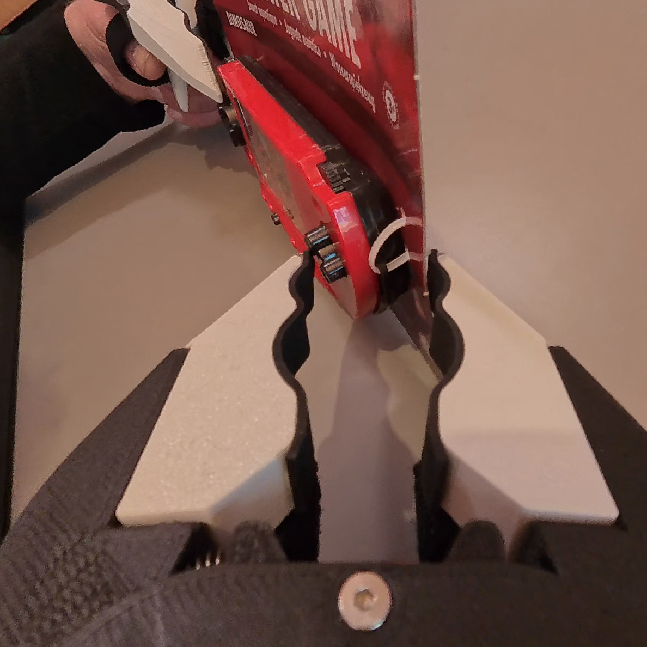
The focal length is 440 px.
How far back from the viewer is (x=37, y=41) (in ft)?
1.079

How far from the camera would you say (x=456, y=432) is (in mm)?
73

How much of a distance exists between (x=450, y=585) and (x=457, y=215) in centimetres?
18.1

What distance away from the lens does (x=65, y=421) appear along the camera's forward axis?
0.282 m

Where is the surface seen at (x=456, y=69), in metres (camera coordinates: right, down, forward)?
(0.084, -0.158, 0.253)

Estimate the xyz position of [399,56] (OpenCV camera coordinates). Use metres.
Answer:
(0.017, -0.058, 0.090)

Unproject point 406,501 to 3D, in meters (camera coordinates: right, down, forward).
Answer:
(0.032, 0.064, 0.161)

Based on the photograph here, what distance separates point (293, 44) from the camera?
146 mm

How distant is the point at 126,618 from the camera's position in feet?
0.173

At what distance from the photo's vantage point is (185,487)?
70mm

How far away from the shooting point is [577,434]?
0.071 meters

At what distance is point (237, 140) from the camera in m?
0.218

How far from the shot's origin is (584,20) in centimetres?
21.8
